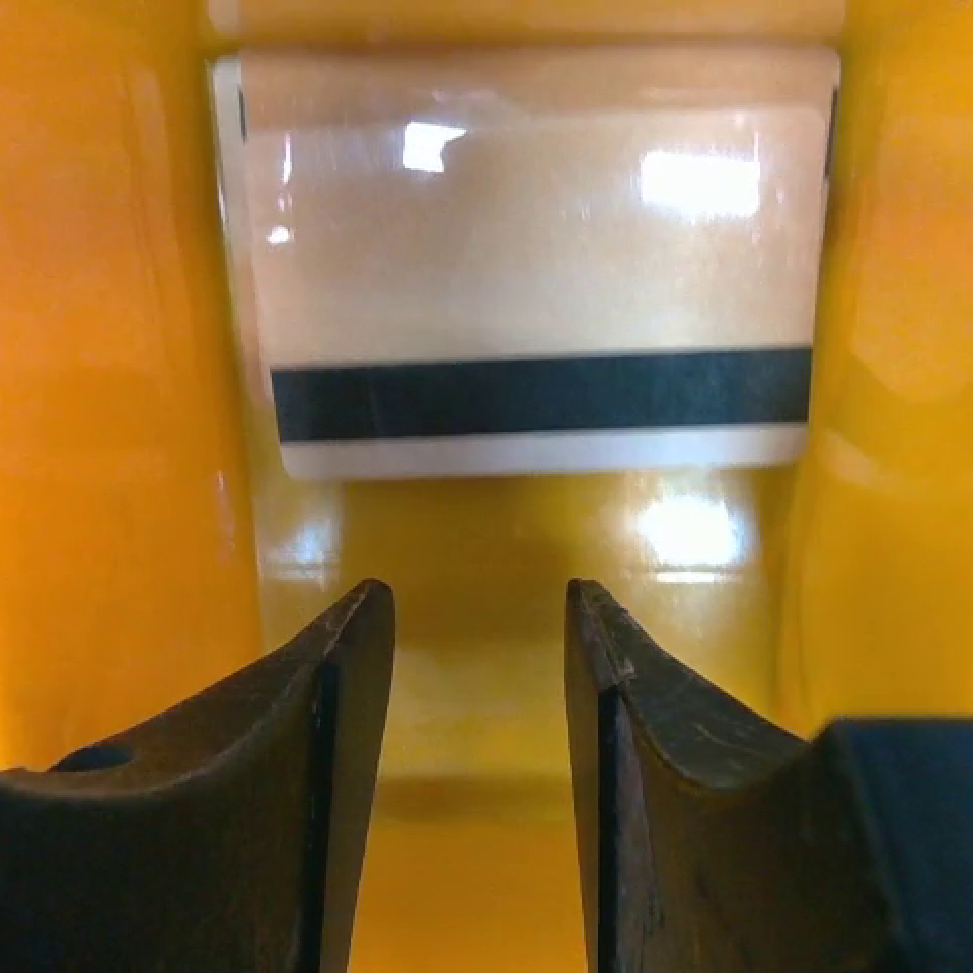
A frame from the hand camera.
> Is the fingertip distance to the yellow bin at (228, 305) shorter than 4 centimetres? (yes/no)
No.
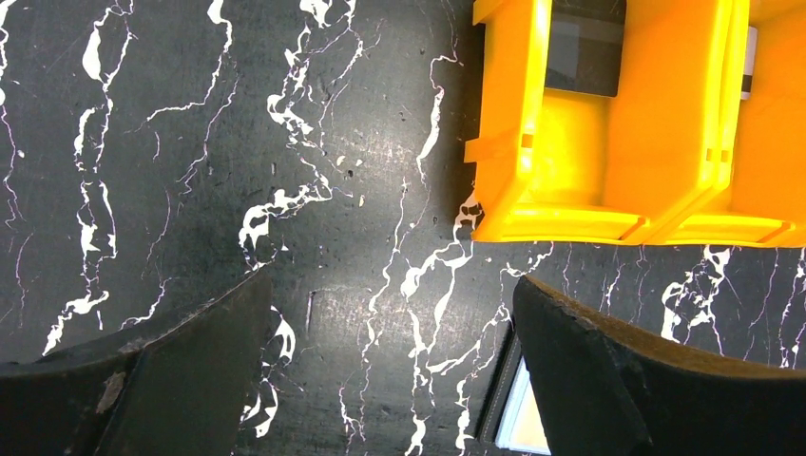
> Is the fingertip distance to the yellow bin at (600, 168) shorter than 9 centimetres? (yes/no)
No.
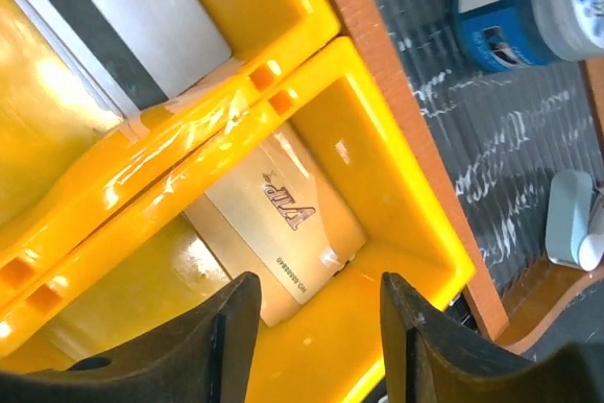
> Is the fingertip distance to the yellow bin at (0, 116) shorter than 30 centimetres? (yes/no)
Yes.
